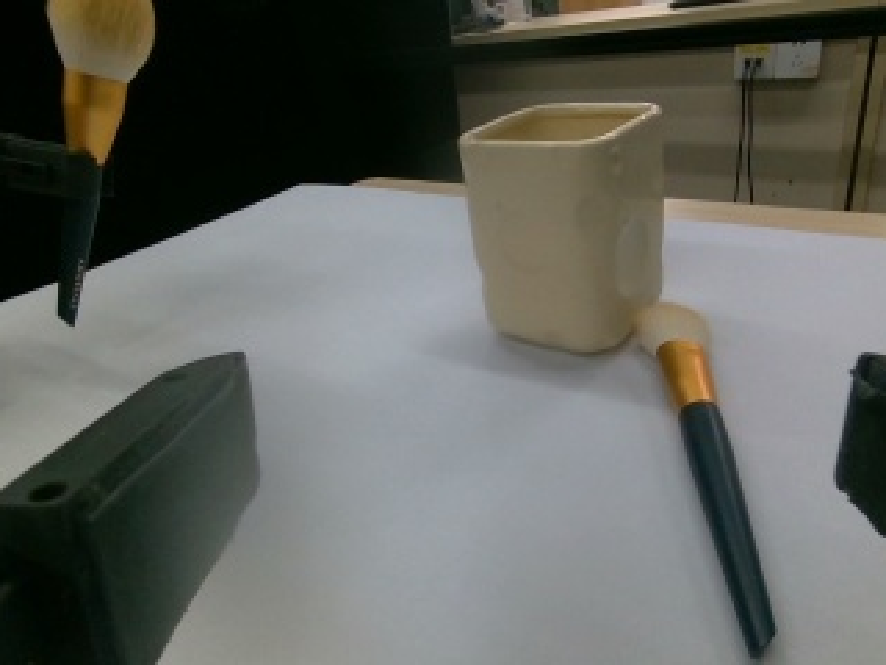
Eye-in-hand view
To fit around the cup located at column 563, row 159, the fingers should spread 96 millimeters.
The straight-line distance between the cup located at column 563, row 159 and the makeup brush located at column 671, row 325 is 95 millimeters.
